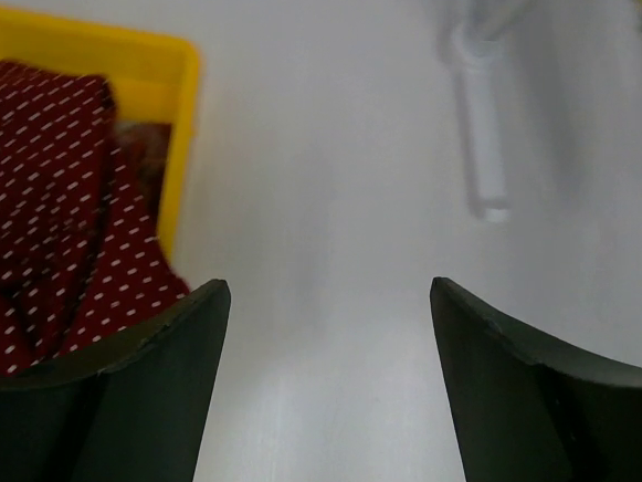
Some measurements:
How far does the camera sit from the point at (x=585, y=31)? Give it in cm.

about 48.0 cm

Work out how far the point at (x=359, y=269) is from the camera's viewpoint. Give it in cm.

about 40.3 cm

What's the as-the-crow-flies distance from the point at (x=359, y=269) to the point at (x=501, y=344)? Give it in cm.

about 31.3 cm

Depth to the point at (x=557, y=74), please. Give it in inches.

about 18.4 in

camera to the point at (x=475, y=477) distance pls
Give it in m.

about 0.107 m

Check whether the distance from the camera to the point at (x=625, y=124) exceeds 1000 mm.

no

